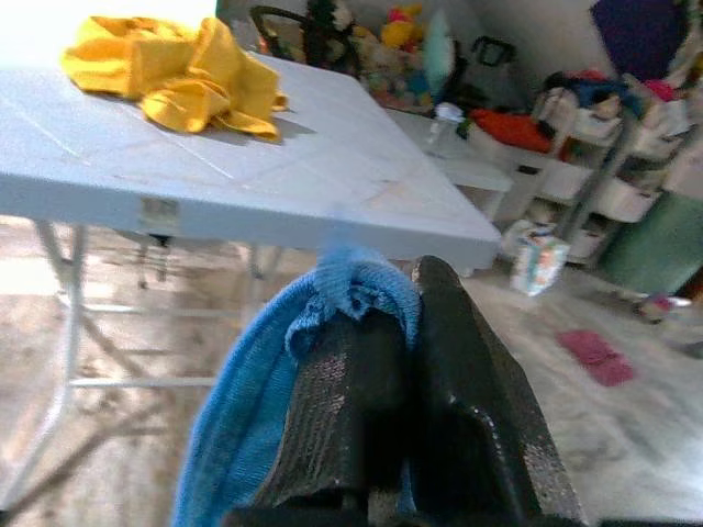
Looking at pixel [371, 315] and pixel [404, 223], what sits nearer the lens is pixel [371, 315].
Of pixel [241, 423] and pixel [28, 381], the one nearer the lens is pixel [241, 423].
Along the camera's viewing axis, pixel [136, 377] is 1026mm out.
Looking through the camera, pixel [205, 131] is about 514mm away.
